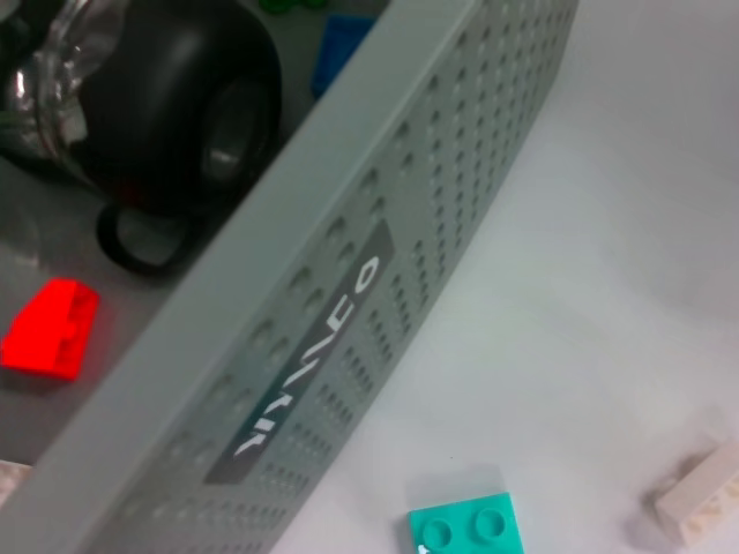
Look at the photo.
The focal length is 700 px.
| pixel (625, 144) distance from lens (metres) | 0.253 |
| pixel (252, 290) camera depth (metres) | 0.084 |
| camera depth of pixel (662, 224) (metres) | 0.242 |
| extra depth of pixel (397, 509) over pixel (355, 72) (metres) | 0.130 |
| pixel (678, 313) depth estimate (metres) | 0.232 |
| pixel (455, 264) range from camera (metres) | 0.230 |
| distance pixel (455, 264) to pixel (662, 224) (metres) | 0.074 |
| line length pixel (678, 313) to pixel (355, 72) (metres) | 0.178 |
